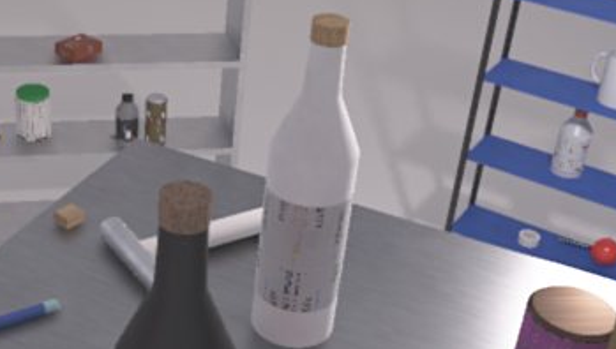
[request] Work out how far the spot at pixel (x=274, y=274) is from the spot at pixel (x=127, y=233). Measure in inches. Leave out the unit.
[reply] 7.4
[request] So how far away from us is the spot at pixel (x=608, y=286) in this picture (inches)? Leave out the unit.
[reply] 42.8
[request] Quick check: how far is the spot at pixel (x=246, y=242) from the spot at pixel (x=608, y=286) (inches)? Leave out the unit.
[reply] 14.5
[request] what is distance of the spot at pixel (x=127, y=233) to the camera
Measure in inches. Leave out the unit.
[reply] 40.2
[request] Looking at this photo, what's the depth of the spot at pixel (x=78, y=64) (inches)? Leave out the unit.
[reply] 95.1
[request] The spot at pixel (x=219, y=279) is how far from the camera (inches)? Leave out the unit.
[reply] 40.0
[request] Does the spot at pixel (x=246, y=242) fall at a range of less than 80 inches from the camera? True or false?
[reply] true
